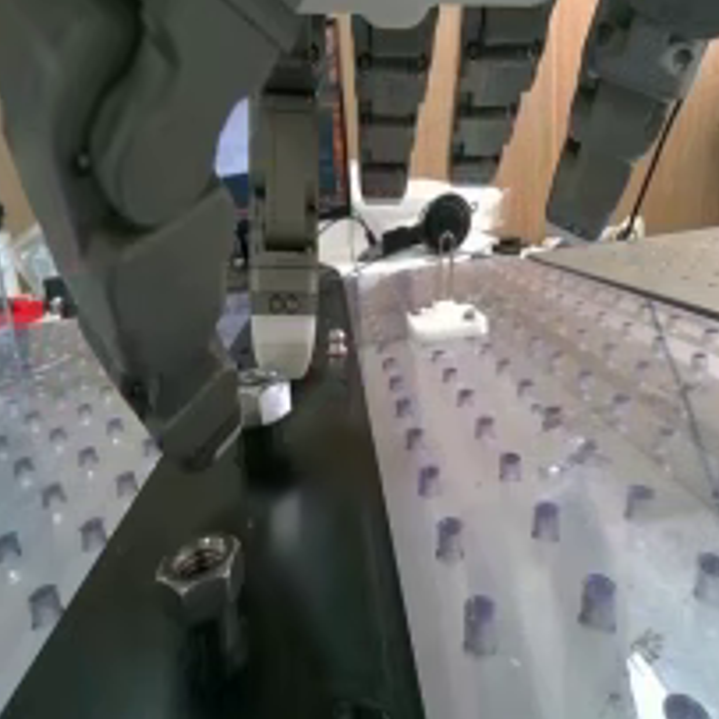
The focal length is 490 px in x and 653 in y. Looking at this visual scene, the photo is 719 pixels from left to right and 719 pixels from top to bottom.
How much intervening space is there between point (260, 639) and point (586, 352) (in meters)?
0.181

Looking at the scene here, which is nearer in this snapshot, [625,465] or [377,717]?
[377,717]

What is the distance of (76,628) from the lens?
0.313 feet

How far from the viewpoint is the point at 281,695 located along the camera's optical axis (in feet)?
0.254

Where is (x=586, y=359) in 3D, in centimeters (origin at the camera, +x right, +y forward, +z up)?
(9.9, 21.0, 0.0)

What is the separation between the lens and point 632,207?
9.038ft

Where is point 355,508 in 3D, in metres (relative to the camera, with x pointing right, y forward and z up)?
(-0.001, 0.120, -0.028)

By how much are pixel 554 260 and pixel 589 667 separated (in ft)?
1.334

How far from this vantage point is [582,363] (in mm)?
207

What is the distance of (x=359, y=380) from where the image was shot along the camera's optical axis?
197 millimetres

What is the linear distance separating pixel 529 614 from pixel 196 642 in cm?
6.2

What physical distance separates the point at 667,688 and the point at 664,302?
0.809ft

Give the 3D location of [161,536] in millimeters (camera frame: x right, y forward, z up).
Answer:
(-48, 119, -33)

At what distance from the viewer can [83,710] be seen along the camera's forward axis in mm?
80

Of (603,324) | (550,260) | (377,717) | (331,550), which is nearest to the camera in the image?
(377,717)

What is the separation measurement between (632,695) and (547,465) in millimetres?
66

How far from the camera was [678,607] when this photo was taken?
0.091 metres

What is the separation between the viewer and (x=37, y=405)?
0.817 feet

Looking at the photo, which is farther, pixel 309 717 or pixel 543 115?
pixel 543 115

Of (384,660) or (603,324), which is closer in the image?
(384,660)

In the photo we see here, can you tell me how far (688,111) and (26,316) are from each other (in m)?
3.229

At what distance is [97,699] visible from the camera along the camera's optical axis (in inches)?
3.18

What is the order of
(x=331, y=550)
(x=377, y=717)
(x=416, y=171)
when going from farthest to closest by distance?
(x=416, y=171), (x=331, y=550), (x=377, y=717)
